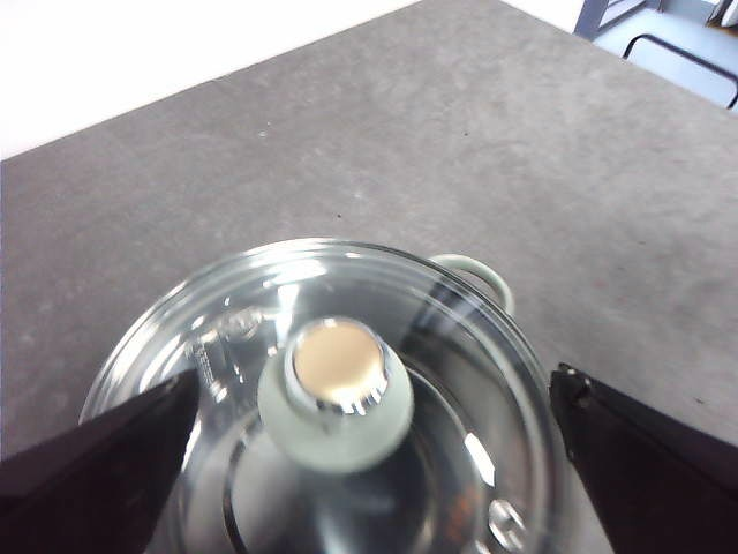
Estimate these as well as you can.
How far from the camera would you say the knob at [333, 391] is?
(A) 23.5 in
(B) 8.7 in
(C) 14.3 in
(B)
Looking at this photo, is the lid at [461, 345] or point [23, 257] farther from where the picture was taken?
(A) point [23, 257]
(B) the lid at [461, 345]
(A)
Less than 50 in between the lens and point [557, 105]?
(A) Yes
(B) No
(A)
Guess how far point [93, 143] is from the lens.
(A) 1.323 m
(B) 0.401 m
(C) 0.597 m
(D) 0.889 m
(C)
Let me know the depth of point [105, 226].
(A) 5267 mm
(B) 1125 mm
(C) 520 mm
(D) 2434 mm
(C)
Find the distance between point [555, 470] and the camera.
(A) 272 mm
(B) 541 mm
(A)
